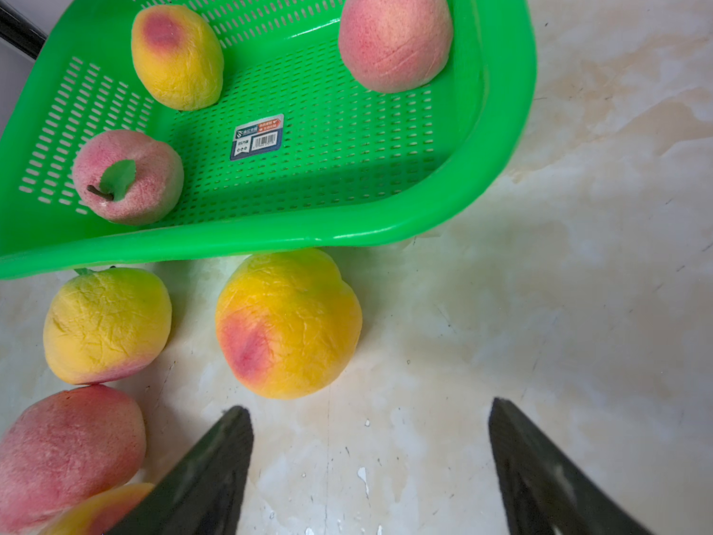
Looking at a transparency of this image from the side where it reads correctly, is the red-spotted peach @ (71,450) to the left or right?
A. right B. left
B.
A vertical line starts at the photo's centre and slides sideways. To reach a side edge without ever crossing the red-spotted peach, which way should it slide, right or left?
A. right B. left
A.
